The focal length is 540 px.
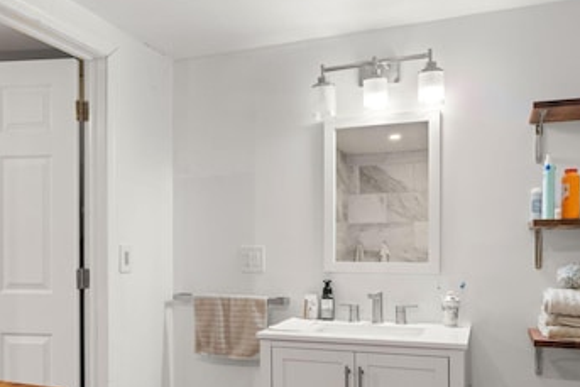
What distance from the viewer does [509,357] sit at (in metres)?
2.16

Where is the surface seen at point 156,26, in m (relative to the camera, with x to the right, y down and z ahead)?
(-0.60, -0.74, 2.50)

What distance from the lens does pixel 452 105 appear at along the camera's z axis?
2367 millimetres

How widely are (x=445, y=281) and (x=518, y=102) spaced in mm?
790

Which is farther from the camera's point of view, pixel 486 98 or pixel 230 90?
pixel 230 90

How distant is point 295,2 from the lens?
2.28 meters

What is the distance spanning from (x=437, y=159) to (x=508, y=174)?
0.95 feet

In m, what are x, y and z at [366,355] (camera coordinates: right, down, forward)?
(0.28, 0.61, 1.96)

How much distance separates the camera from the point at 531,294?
7.09 ft

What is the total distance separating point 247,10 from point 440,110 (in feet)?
3.00

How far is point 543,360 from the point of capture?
6.95ft

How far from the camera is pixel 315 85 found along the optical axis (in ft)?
8.38

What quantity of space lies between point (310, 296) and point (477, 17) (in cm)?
140

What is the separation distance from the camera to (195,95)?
9.37 feet

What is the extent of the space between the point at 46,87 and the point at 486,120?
6.18ft

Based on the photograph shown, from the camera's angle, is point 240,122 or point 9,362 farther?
point 240,122

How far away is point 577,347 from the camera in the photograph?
185 cm

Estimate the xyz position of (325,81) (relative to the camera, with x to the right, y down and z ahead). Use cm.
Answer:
(16, -49, 251)

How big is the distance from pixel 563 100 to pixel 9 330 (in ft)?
8.07

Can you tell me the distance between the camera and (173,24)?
8.15 ft
